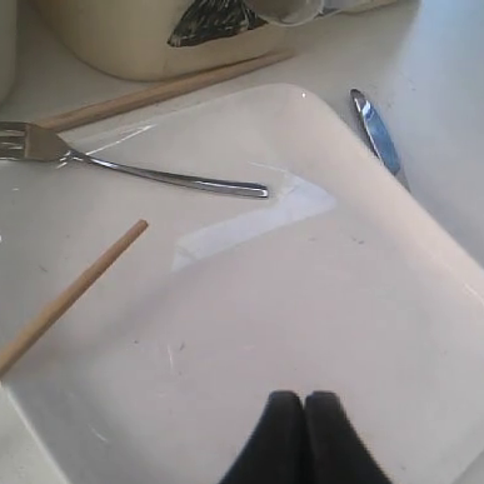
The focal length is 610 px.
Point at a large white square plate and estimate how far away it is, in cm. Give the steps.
Location: (308, 302)
Edges: (4, 386), (474, 260)
Apparent span = sqrt((474 - 4)^2 + (386 - 260)^2) = 487 px
True span ≈ 24.4 cm
Depth = focal length * true span / apparent span = 610 * 24.4 / 487 = 30.6 cm
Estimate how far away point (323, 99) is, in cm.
41.8
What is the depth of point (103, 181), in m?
0.319
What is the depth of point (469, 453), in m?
0.287
